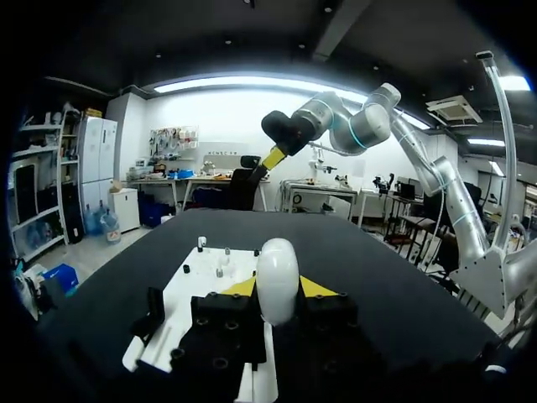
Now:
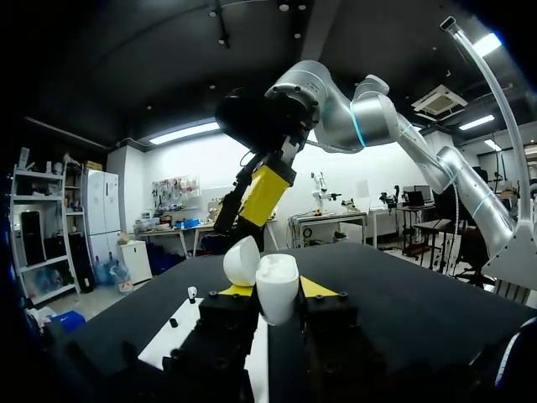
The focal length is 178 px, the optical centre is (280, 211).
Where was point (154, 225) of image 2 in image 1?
[148, 173]
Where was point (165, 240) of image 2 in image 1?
[157, 189]
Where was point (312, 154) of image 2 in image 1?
hidden
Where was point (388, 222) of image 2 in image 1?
[376, 205]
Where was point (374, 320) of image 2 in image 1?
[352, 285]
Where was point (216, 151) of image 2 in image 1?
[221, 105]
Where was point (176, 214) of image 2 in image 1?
[171, 163]
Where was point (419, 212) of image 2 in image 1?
[408, 205]
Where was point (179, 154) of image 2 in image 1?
[182, 105]
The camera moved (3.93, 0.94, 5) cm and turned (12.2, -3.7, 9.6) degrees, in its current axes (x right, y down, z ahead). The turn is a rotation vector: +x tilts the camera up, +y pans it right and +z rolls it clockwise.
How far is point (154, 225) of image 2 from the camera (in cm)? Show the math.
Match in image 1: (148, 173)
Lens distortion: too large to triangulate
Depth by eye ≈ 263.5 cm
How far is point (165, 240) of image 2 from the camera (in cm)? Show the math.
Match in image 1: (157, 189)
Lens distortion: too large to triangulate
Depth by eye ≈ 277.6 cm
